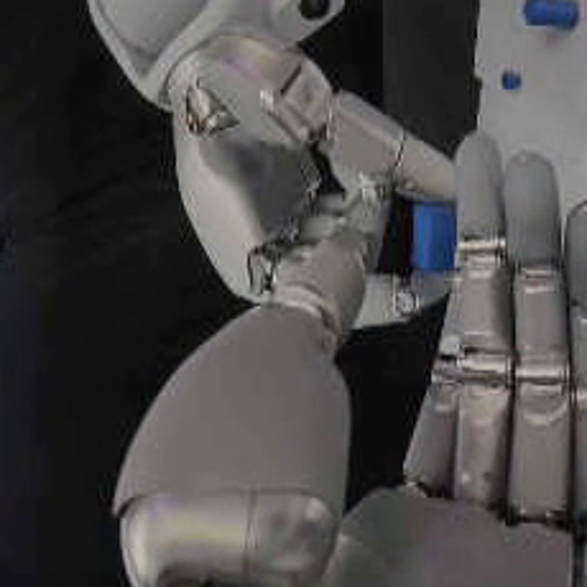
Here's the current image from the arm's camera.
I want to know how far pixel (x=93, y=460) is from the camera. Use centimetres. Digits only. 76.5
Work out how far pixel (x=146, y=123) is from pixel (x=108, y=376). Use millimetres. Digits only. 934
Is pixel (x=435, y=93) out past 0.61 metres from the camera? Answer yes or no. No.
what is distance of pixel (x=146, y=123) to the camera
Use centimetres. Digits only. 143.4
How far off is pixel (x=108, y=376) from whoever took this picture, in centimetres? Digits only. 90.1
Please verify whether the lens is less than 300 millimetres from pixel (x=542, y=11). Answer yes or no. Yes.
